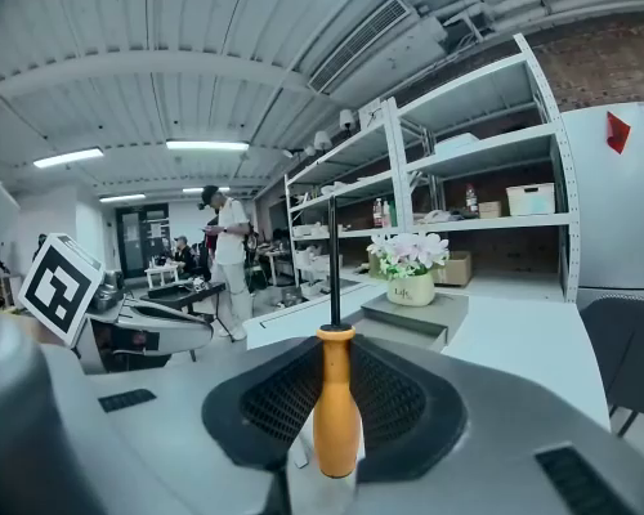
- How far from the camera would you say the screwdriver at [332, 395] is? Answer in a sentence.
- The estimated depth of the screwdriver at [332, 395] from the camera is 0.3 feet.
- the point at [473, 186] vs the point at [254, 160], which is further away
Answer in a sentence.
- Between the point at [473, 186] and the point at [254, 160], the one lying at greater depth is the point at [254, 160].
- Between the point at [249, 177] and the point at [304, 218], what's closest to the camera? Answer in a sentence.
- Out of the point at [249, 177] and the point at [304, 218], closest to the camera is the point at [304, 218].
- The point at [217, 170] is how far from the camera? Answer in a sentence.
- The distance between the camera and the point at [217, 170] comes out to 14.1 feet.
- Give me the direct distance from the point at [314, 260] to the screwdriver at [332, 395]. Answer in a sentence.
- A straight line from the point at [314, 260] to the screwdriver at [332, 395] would be 7.3 feet long.
